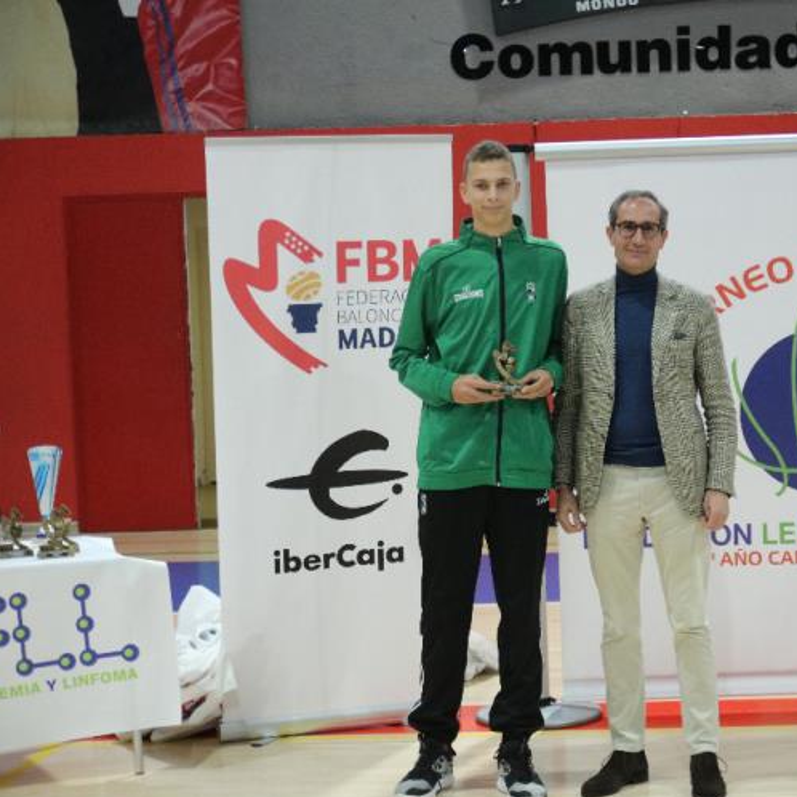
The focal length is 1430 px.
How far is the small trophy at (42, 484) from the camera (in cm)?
406.2
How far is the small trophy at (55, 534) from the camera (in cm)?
407.8
